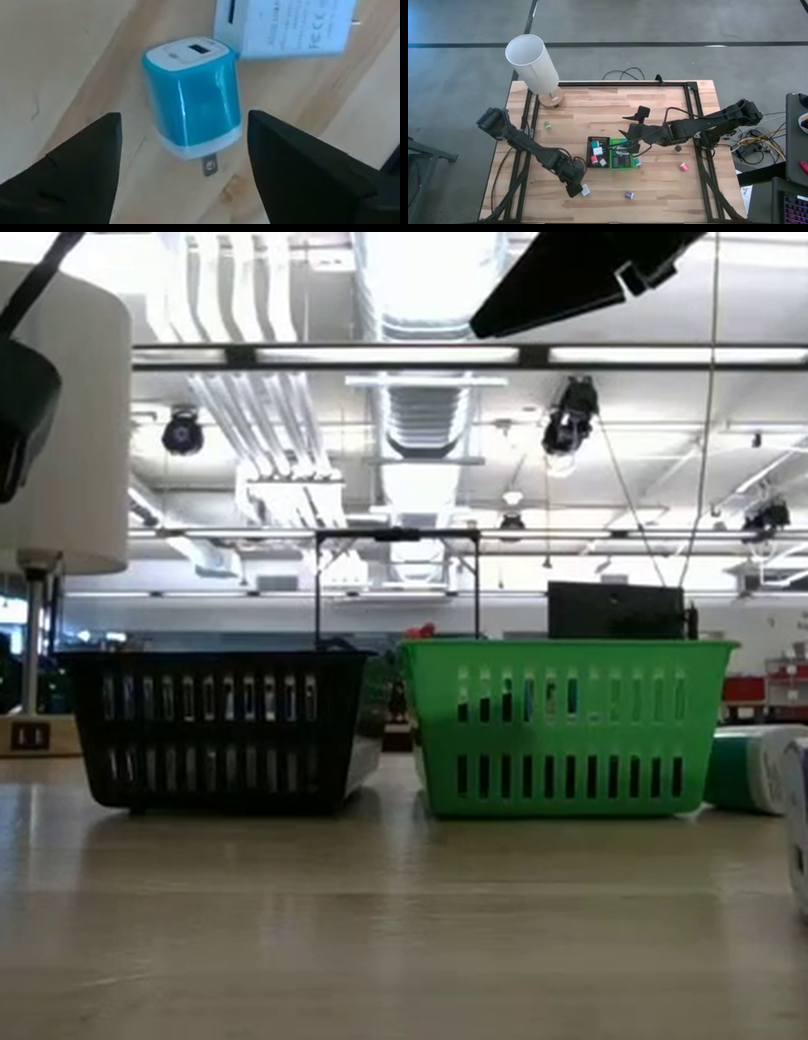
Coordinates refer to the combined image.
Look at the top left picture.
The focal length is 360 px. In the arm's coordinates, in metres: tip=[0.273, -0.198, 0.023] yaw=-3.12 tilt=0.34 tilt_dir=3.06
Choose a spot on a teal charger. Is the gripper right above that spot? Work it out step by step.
Teal charger: at (194, 94)
Where the gripper would land: (176, 112)
Gap right in the image ≈ 0.006 m
Gap up in the image ≈ 0.006 m
Image right, in the arm's axes = (cos(yaw), sin(yaw)) = (cos(-3.12), sin(-3.12)) = (-1.000, -0.022)
Image up, in the arm's axes = (-sin(yaw), cos(yaw)) = (0.022, -1.000)
Move = gap right × image right + gap up × image up = 0.006 × (-1.000, -0.022) + 0.006 × (0.022, -1.000) = (-0.006, -0.006) m
New position = tip + move = (0.273, -0.198) + (-0.006, -0.006) = (0.267, -0.204) m
Distance to move = √((-0.006)² + (-0.006)²) = 0.008 m
Lined up (within 0.02 m)? 0.008 < 0.02, so yes
